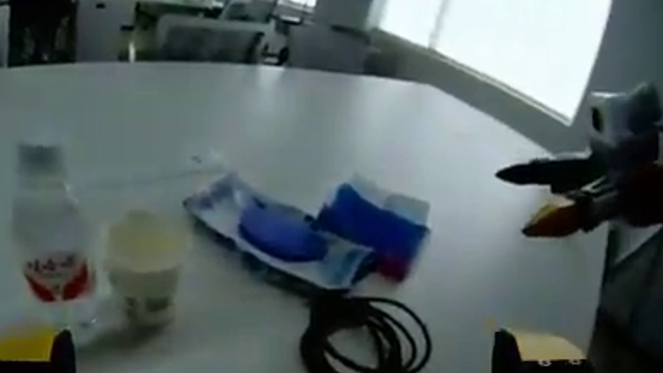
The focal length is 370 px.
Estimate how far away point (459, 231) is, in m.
0.54
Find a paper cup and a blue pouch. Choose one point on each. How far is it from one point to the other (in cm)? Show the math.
Paper cup: pixel (145, 263), depth ≈ 24.4 cm
Blue pouch: pixel (373, 219), depth ≈ 45.7 cm
Gap across the image ≈ 20.7 cm
Depth gap = 45.7 − 24.4 = 21.3 cm
Straight-line distance = √(gap across the image² + depth gap²) = √(20.7² + 21.3²) = 29.7 cm
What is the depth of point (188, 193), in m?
0.47
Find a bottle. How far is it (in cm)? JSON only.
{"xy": [48, 244], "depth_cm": 18.1}
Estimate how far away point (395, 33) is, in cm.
297.6
